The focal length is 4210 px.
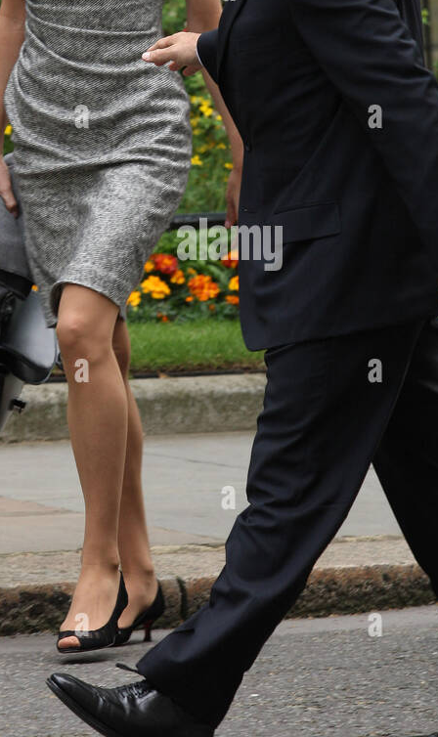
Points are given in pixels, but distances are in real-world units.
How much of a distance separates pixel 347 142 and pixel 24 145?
2.54 metres

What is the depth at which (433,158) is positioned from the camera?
7447mm

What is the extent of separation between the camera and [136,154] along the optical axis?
992 cm

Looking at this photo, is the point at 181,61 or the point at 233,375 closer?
the point at 181,61

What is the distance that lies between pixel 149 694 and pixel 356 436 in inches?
24.0

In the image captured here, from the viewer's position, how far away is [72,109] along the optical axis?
999 cm

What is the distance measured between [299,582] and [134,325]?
35.0ft

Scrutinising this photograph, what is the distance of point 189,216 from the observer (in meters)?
17.2

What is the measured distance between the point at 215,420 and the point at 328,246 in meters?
8.60

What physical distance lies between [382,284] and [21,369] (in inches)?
106

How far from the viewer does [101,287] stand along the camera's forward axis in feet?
31.7

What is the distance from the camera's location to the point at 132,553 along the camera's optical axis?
10.3 metres

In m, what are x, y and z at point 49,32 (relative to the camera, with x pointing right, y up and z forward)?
(-0.41, 0.81, 10.10)

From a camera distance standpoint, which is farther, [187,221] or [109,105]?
[187,221]

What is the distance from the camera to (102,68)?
9966mm

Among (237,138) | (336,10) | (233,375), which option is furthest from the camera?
(233,375)

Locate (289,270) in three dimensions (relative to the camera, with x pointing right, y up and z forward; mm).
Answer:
(131, 182, 7775)

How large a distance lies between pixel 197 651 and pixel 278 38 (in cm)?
114

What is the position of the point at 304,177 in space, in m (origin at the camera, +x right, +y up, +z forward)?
(0.16, 0.35, 7.76)

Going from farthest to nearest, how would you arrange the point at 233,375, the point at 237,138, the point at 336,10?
the point at 233,375
the point at 237,138
the point at 336,10

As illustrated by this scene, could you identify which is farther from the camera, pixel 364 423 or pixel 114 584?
pixel 114 584

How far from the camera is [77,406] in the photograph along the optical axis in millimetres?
9778

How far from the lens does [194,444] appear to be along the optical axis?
15.8 m
